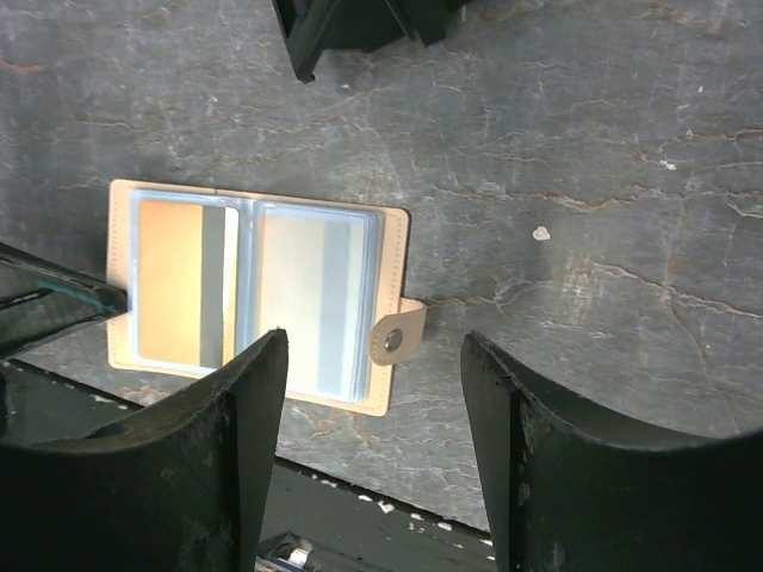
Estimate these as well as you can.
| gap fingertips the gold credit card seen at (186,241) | 0.138 m. |
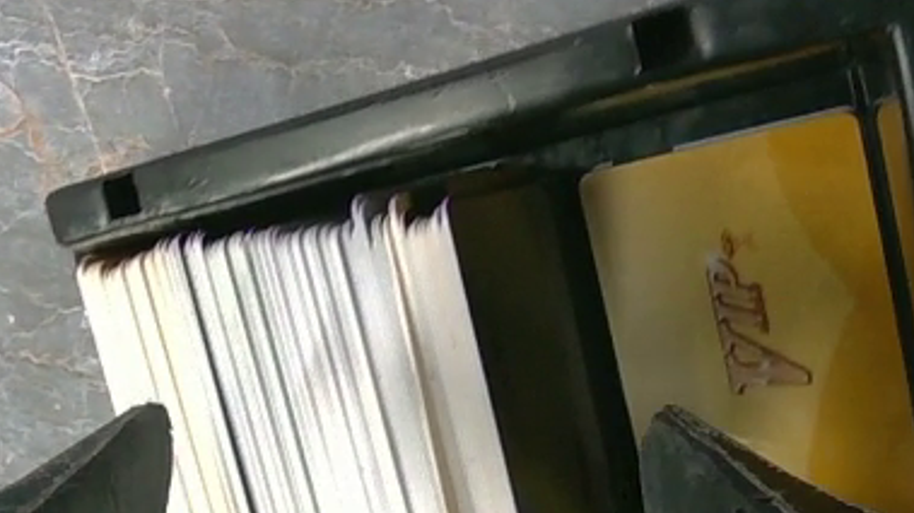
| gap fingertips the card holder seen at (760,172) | 0.089 m. |
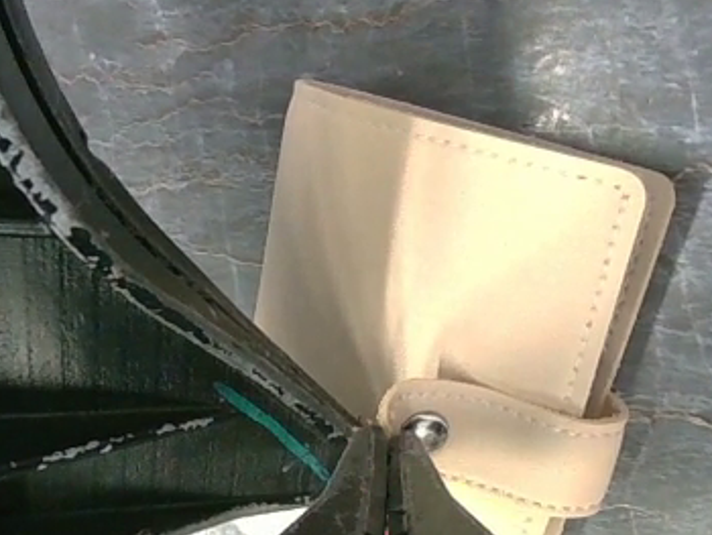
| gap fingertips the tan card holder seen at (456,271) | 0.035 m. |
